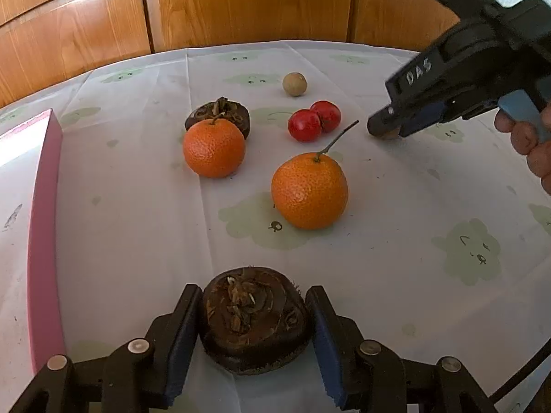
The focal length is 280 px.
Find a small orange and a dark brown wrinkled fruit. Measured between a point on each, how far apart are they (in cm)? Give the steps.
Small orange: pixel (213, 142), depth: about 16.2 cm
Dark brown wrinkled fruit: pixel (256, 324), depth: about 9.5 cm
Gap in the image plane: about 8.6 cm
Depth gap = 16.2 - 9.5 = 6.7 cm
Straight-line distance = sqrt(gap in the image plane^2 + depth gap^2) = sqrt(8.6^2 + 6.7^2) = 10.9 cm
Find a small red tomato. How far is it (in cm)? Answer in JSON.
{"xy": [327, 111], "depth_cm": 21.4}
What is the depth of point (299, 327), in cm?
9.8
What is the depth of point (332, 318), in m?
0.092
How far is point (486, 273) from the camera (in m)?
0.128
